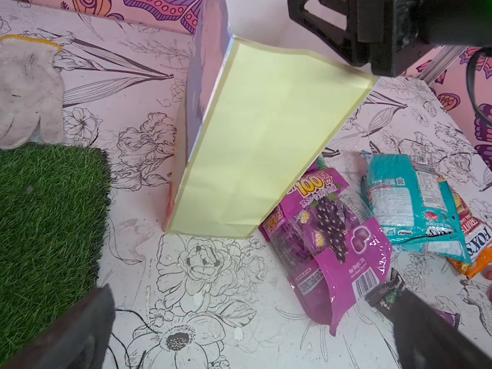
If the robot visits the purple grape pouch first and then the teal packet near (409,199), which way does it travel between them, left or right?
Right
If motion from the purple grape pouch's position to the teal packet near (409,199)'s position continued one more equal step, would it end up to the right or left of the teal packet near (409,199)?
Right
